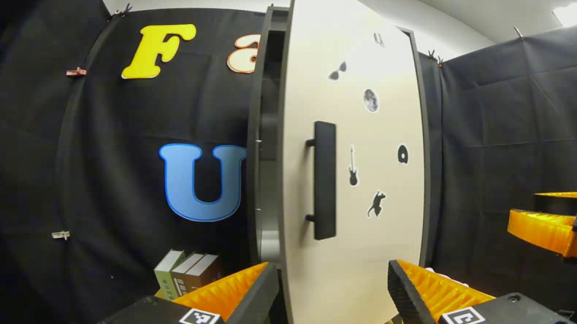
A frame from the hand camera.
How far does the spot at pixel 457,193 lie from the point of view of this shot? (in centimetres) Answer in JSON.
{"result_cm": 100.7}
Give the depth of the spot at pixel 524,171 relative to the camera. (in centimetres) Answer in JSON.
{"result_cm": 65.2}
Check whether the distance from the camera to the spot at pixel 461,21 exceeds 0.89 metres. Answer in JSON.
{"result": true}
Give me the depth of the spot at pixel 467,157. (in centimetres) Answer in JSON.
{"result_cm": 98.1}
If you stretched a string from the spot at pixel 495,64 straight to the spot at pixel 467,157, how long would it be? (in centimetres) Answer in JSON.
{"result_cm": 64.9}
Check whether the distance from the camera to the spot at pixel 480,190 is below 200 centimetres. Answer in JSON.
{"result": true}
